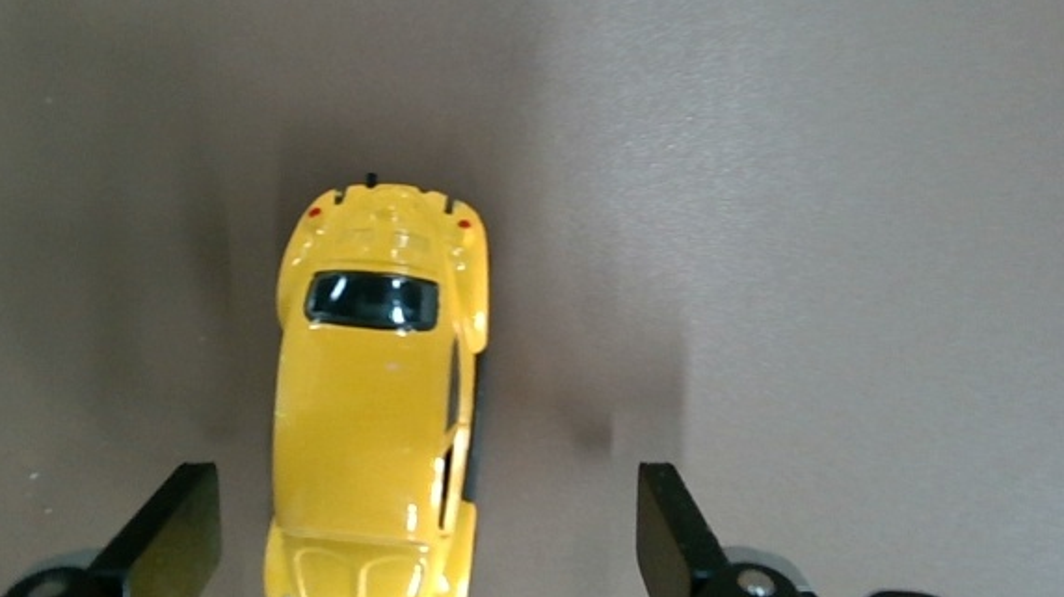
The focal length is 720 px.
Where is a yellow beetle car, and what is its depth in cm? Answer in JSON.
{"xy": [384, 276], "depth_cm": 12.7}
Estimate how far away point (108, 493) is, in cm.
18.0
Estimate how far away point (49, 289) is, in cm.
17.3
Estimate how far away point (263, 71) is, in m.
0.164
